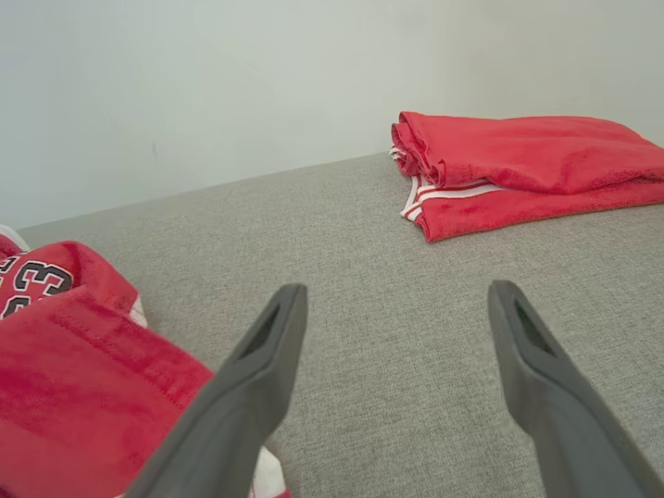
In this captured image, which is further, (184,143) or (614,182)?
(184,143)

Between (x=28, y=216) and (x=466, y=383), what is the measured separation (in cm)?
65.4

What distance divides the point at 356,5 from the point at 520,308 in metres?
0.558

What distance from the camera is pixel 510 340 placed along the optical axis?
8.6cm

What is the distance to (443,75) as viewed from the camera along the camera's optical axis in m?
0.600

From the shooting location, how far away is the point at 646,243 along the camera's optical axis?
246 millimetres

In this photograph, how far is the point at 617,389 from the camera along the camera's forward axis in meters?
0.173

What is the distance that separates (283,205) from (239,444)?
314mm

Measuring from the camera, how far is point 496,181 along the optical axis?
29.2 centimetres

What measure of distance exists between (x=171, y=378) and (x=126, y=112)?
493mm

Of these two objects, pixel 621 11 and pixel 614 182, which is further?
pixel 621 11

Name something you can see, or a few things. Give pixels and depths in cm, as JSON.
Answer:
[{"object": "folded garment", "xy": [544, 160], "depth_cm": 30.8}]

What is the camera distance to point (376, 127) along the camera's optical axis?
628 millimetres

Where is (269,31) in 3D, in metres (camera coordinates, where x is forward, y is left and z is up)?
(0.571, 0.071, 0.256)

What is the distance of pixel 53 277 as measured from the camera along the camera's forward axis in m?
0.248

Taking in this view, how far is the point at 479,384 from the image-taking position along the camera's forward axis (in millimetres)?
192

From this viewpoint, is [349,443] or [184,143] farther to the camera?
[184,143]

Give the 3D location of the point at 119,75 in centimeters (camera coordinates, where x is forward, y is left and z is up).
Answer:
(58.7, 24.3, 20.1)
